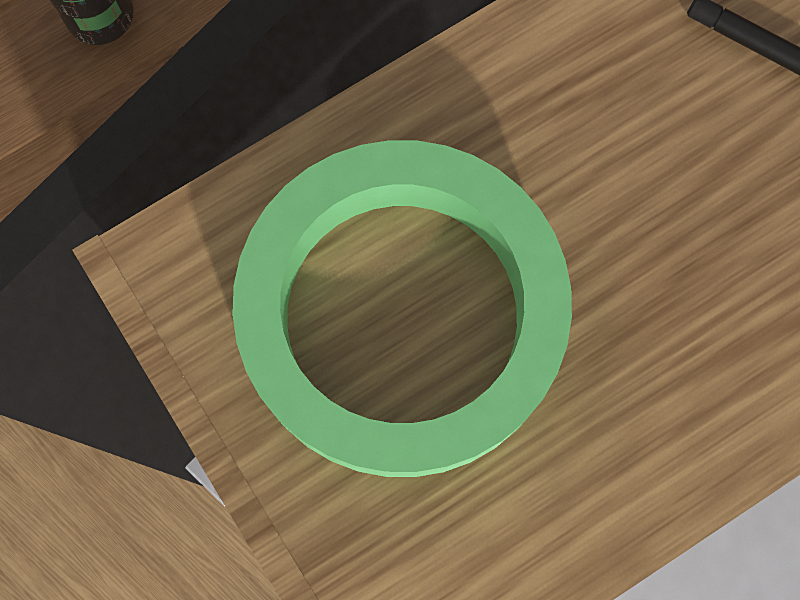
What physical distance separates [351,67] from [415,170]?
8.84 inches

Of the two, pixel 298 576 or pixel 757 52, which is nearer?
pixel 298 576

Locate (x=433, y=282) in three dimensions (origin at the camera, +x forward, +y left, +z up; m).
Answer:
(0.398, -0.011, 0.006)

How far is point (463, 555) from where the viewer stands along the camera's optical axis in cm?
37.9

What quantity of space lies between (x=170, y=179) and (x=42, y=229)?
0.222 ft

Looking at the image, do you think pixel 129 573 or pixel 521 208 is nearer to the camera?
pixel 521 208

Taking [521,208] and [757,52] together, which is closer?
[521,208]

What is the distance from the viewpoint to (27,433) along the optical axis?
159.9 cm

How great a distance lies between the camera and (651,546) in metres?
0.380

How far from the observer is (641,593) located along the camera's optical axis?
96.9 cm

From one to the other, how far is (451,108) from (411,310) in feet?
0.236

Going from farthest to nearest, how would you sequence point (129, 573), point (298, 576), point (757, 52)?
1. point (129, 573)
2. point (757, 52)
3. point (298, 576)

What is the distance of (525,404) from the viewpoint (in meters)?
0.365

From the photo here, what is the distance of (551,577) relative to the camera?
0.378 metres

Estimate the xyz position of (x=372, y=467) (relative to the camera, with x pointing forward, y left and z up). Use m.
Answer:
(0.361, 0.008, -0.051)

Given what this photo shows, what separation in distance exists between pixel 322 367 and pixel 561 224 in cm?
9.3

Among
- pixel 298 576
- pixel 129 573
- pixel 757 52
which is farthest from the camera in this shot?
pixel 129 573

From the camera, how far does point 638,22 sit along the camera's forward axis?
417 millimetres

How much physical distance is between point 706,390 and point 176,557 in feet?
4.189

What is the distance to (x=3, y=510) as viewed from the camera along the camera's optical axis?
1578mm

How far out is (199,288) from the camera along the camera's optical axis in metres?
0.397

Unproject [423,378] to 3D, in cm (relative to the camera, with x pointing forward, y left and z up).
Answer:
(39.1, -0.8, -2.6)

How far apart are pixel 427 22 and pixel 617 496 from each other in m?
0.334
